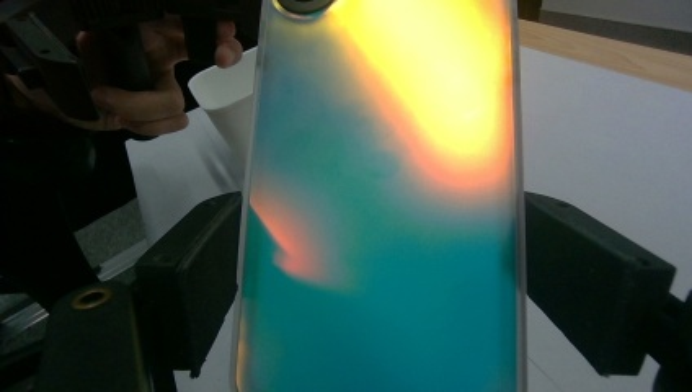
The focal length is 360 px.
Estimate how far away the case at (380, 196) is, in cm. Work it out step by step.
Real size ≈ 6.3 cm
Opposite edges: (243, 196), (523, 196)
Size in pixels = 523 − 243 = 280 px
Distance from the camera = focal length × real size ÷ size in pixels = 360 × 6.3 ÷ 280 = 8.1 cm
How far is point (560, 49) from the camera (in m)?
0.457
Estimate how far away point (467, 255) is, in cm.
7.8
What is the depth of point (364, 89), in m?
0.083
